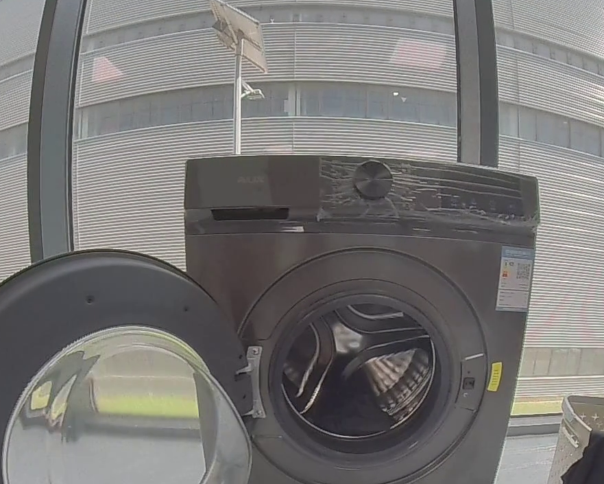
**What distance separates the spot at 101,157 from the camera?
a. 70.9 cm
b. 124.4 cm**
b. 124.4 cm

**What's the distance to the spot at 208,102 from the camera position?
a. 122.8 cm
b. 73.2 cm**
a. 122.8 cm

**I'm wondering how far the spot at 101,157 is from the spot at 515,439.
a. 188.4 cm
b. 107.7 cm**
a. 188.4 cm

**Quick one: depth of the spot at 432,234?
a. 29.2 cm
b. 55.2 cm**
b. 55.2 cm

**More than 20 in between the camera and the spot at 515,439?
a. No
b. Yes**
b. Yes

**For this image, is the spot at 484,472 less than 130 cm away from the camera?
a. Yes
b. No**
a. Yes

